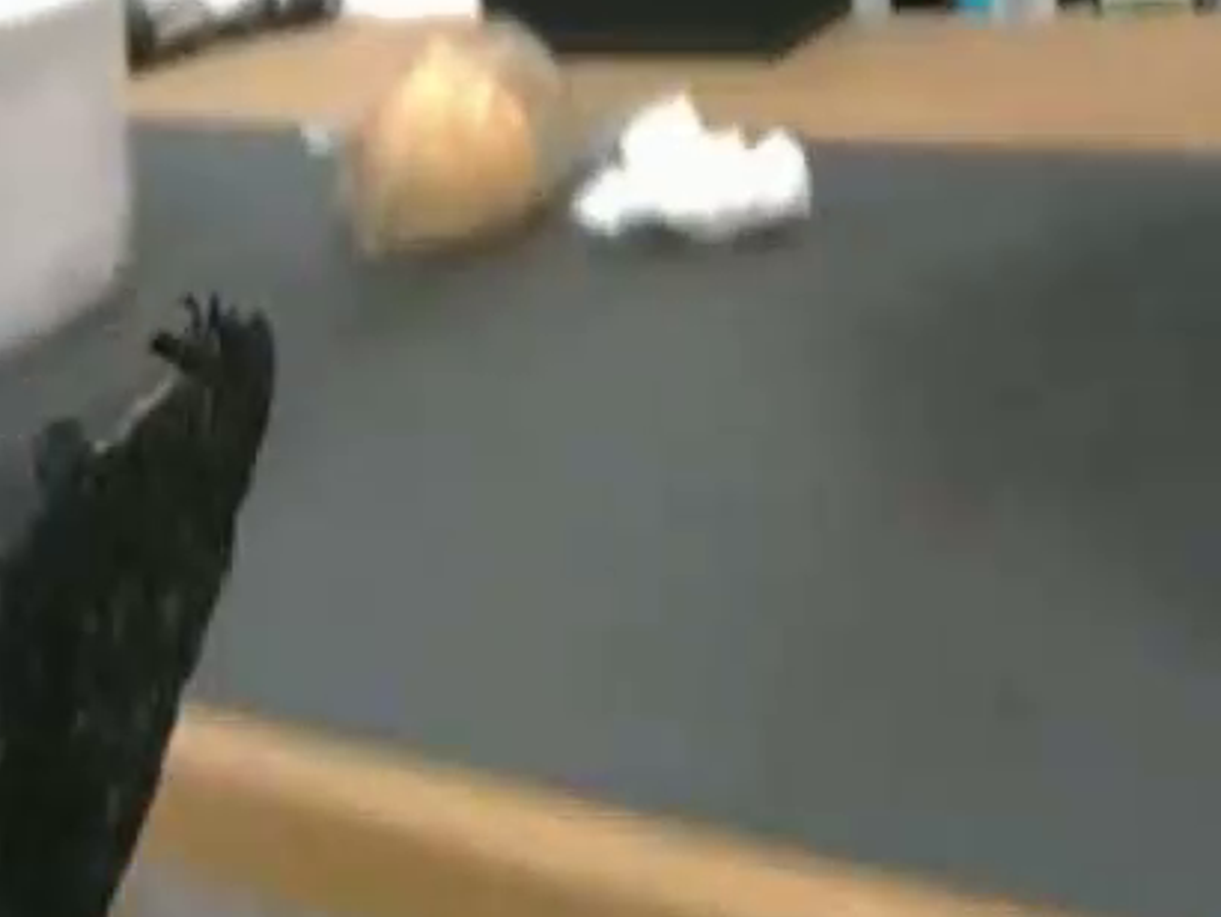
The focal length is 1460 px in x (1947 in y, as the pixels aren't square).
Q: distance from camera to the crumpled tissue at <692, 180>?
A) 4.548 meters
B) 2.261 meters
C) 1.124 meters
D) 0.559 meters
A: D
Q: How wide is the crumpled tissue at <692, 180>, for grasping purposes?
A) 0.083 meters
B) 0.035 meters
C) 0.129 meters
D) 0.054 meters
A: D
